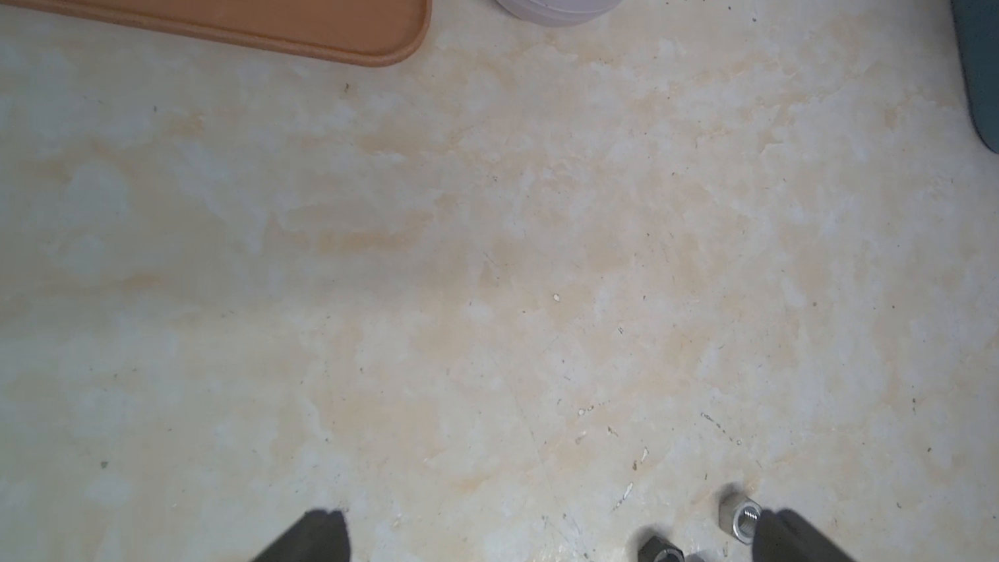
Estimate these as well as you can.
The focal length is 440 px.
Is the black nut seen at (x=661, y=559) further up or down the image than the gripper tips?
Down

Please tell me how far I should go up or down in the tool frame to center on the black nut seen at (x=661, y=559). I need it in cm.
down by 16.7

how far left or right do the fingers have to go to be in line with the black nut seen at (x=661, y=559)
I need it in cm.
right by 7.1

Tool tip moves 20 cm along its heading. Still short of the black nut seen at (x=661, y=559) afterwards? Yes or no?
No

